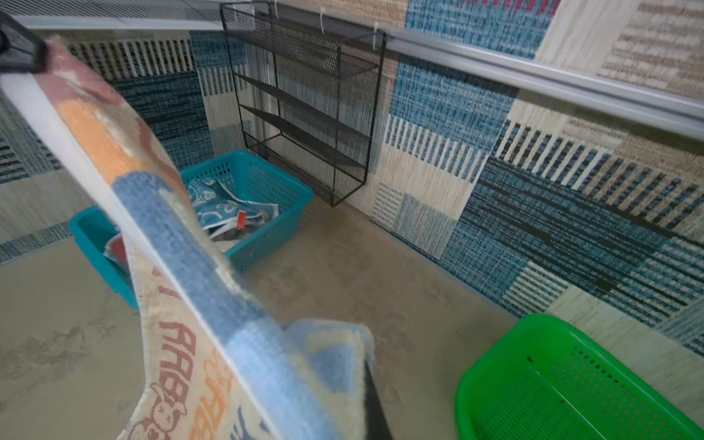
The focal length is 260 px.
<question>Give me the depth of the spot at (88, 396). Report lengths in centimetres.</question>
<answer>35.5</answer>
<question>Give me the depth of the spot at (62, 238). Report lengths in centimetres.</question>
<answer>58.1</answer>
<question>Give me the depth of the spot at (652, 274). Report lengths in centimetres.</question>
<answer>40.0</answer>
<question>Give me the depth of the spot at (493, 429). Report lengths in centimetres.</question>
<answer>38.7</answer>
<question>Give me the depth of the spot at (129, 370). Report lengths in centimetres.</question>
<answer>38.2</answer>
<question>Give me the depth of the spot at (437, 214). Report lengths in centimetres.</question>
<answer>58.7</answer>
